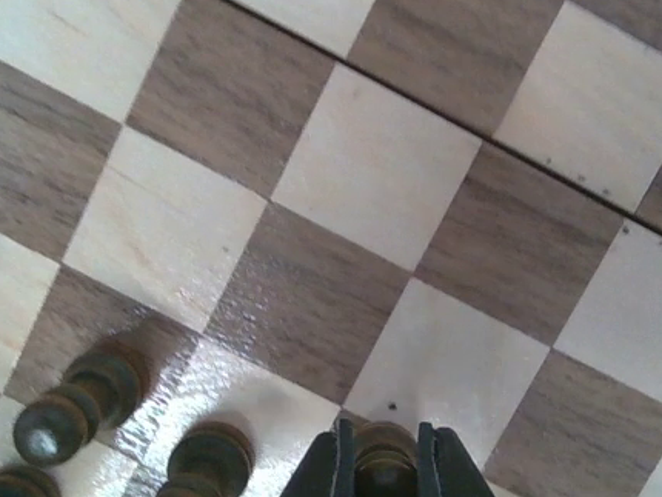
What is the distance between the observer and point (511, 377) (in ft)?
0.377

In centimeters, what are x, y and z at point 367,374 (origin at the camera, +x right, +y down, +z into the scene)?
(0.7, 2.5, 11.7)

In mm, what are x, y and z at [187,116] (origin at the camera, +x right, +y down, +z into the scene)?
(-27, -25, 114)

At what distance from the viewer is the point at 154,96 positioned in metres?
0.114

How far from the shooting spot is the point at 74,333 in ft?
0.394

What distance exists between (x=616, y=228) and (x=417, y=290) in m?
0.039

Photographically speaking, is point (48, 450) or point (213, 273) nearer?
point (48, 450)

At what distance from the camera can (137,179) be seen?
116 millimetres

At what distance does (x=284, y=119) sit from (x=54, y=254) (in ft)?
0.169

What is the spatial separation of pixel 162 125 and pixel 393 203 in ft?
0.149

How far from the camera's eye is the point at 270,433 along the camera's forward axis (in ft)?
0.393

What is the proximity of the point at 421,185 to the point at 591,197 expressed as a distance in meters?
0.032

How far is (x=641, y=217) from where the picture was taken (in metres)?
0.110

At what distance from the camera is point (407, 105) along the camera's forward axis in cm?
11.1

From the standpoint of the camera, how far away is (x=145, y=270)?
11.8 cm

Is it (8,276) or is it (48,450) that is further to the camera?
(8,276)

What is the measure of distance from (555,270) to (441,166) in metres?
0.029

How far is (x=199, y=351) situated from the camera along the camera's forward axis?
119mm

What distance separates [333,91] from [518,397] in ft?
0.224

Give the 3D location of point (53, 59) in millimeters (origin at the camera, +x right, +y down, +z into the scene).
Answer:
(-51, -35, 114)
